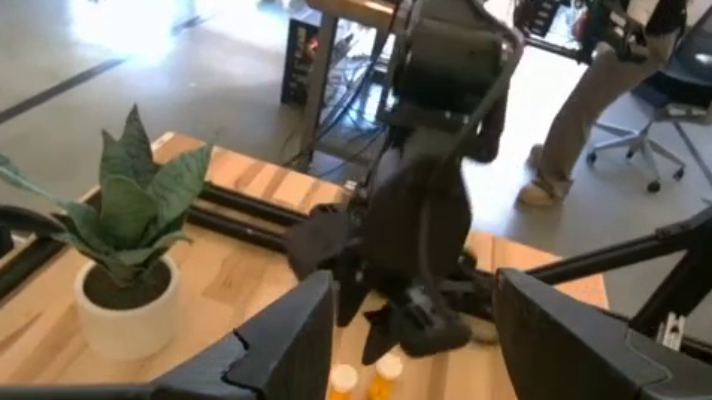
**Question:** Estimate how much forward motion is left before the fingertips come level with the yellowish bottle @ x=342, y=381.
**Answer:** 28 centimetres

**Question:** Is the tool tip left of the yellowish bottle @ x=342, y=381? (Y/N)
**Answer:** N

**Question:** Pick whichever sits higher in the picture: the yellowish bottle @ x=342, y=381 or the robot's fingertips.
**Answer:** the robot's fingertips

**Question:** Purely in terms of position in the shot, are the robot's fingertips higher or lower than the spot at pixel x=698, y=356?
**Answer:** higher

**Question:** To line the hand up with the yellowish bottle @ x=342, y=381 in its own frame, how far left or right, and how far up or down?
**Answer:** left 4 centimetres and down 26 centimetres

